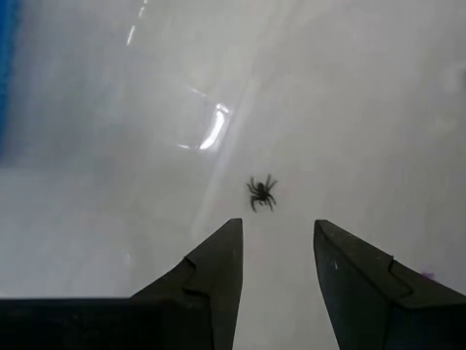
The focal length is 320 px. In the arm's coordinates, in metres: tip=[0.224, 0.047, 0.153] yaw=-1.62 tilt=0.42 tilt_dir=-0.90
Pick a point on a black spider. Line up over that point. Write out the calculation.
Black spider: at (261, 192)
Spot straight below the gripper: (202, 187)
Offset right in the image ≈ 0.052 m
Offset up in the image ≈ -0.006 m
Image right, in the arm's axes = (cos(yaw), sin(yaw)) = (cos(-1.62), sin(-1.62)) = (-0.049, -0.999)
Image up, in the arm's axes = (-sin(yaw), cos(yaw)) = (0.999, -0.049)
Move = offset right * image right + offset up * image up = 0.052 * (-0.049, -0.999) + (-0.006) * (0.999, -0.049) = (-0.009, -0.052) m
Target = tip + move = (0.224, 0.047) + (-0.009, -0.052) = (0.215, -0.005) m
Distance to move = sqrt((-0.009)^2 + (-0.052)^2) = 0.053 m
Already lined up (within 0.02 m)? 0.053 >= 0.02, so no
